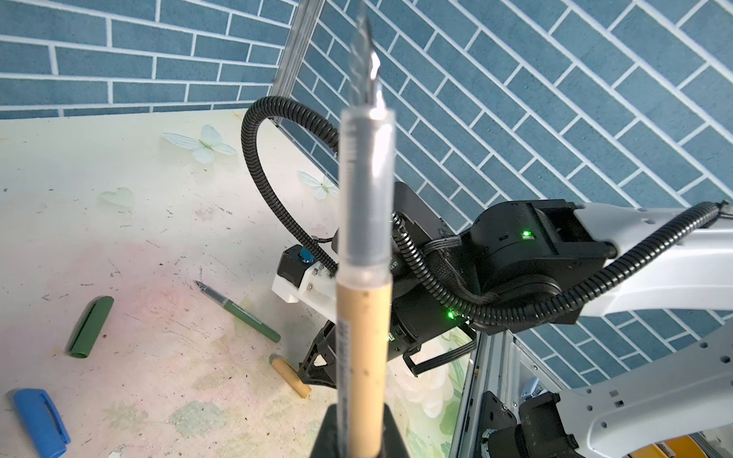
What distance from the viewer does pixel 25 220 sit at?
0.290 m

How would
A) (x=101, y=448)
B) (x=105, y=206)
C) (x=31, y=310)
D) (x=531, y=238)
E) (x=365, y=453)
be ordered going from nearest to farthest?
1. (x=365, y=453)
2. (x=531, y=238)
3. (x=101, y=448)
4. (x=31, y=310)
5. (x=105, y=206)

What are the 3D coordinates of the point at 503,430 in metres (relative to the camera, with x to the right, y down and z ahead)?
(0.203, 0.282, 0.407)

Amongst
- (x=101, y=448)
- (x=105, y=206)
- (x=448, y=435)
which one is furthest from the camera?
(x=448, y=435)

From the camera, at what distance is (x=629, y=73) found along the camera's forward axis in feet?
1.500

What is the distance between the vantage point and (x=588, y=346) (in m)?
0.611

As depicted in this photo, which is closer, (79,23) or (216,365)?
(216,365)

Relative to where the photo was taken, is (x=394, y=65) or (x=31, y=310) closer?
(x=31, y=310)

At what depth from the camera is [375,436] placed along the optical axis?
0.064 meters

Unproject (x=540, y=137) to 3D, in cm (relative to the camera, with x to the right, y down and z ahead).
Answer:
(30.8, -14.9, 52.9)

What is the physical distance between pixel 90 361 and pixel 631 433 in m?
0.530

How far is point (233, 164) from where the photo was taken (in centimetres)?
52.1

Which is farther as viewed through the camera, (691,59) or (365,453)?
(691,59)

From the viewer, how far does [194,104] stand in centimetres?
56.0

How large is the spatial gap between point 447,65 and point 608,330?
592mm

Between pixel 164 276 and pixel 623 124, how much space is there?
27.47 inches

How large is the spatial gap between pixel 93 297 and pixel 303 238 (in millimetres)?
247

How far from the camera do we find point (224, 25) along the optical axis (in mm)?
513

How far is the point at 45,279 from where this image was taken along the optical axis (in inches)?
10.52

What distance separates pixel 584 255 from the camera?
0.171m

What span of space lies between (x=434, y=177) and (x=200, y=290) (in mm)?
493

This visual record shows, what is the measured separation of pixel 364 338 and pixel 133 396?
31.6 centimetres

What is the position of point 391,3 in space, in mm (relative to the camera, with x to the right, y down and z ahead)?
(45, -394, 569)
